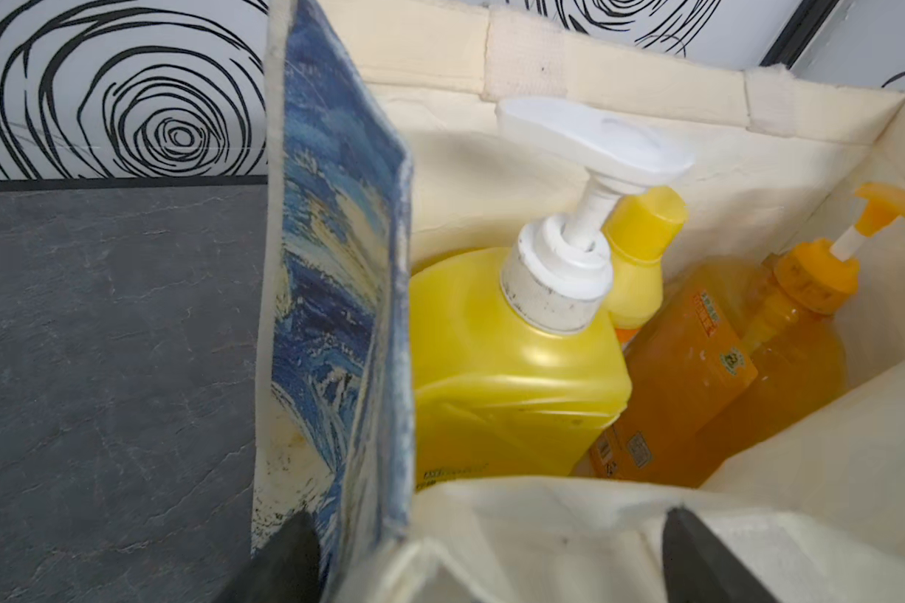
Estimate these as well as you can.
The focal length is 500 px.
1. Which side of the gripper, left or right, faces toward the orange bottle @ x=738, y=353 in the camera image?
Right.
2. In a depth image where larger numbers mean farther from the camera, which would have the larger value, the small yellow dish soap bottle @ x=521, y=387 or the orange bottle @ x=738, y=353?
The orange bottle.
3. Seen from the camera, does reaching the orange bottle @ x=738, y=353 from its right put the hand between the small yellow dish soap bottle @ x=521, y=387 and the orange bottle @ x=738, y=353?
No.
